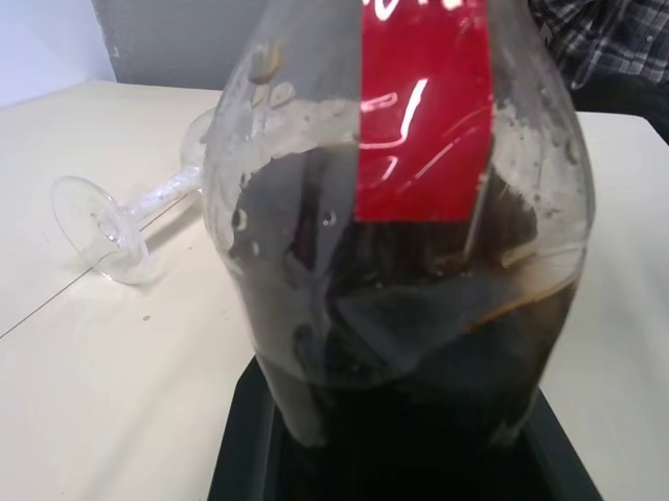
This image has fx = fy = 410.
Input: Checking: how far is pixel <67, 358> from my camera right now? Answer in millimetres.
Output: Around 211 mm.
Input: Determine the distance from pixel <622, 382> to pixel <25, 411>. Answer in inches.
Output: Around 10.6 in.
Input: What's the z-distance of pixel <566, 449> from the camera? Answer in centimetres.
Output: Around 6.6 cm.
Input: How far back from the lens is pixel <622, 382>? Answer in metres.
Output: Around 0.186 m.
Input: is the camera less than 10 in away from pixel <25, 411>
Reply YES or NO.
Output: YES.
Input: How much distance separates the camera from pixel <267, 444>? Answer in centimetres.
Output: Around 6.5 cm.
